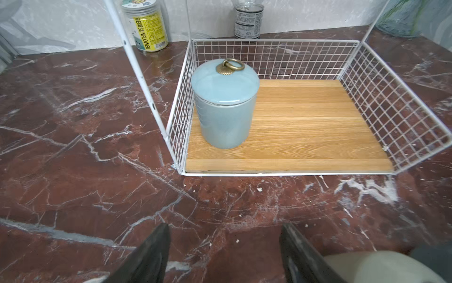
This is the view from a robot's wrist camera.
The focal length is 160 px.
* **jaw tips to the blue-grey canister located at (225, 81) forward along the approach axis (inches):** 4.8
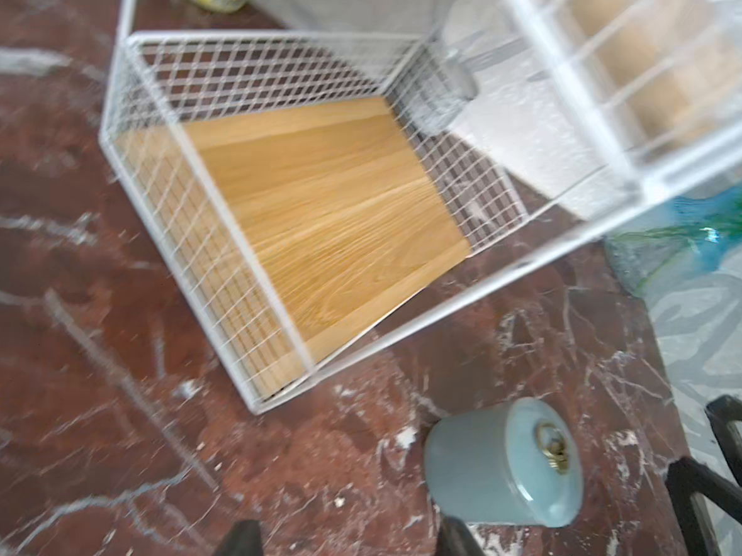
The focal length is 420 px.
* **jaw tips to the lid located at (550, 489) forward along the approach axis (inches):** 5.3
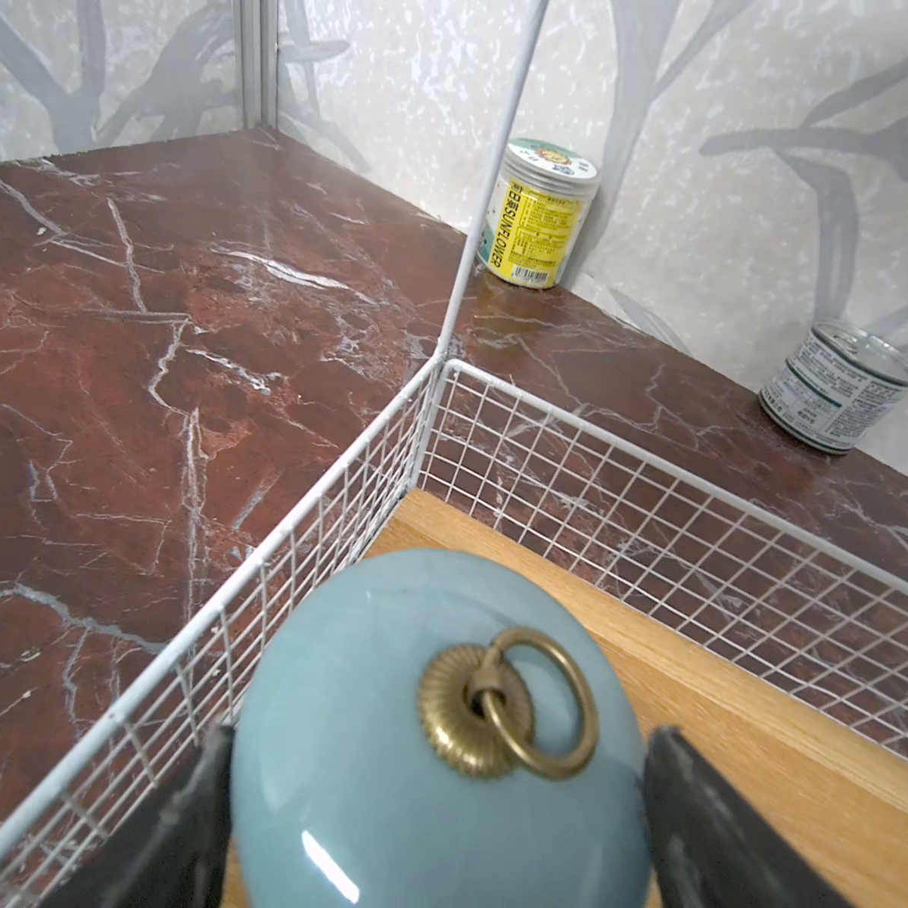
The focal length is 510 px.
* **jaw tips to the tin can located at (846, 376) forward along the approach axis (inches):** 10.8
